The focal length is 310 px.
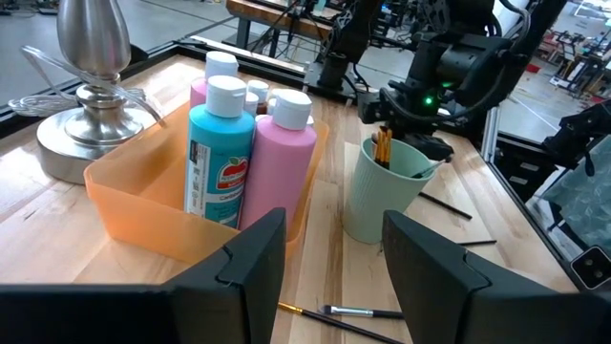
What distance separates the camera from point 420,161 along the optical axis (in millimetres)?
351

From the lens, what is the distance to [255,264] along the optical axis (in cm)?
6.8

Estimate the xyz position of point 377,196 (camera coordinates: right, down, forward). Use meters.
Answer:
(0.073, 0.023, 0.323)

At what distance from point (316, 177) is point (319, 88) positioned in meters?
0.344

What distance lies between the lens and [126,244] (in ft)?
0.941

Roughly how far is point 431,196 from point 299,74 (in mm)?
463

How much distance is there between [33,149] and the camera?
0.354m

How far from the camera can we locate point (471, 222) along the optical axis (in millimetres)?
466

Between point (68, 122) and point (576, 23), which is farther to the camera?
point (576, 23)

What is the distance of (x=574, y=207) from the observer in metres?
0.805

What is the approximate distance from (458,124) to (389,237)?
76.7 cm

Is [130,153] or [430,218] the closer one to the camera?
[130,153]

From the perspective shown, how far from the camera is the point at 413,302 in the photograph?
82 mm

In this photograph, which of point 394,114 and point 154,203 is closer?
point 154,203

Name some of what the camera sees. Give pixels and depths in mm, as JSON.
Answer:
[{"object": "pink bottle", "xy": [279, 154], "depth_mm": 247}, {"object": "taller teal bottle", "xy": [214, 160], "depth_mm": 248}]

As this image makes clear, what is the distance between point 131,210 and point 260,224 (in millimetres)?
208

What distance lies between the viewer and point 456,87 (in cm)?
36.5

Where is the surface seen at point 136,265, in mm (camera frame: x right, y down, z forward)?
(-152, 80, 272)
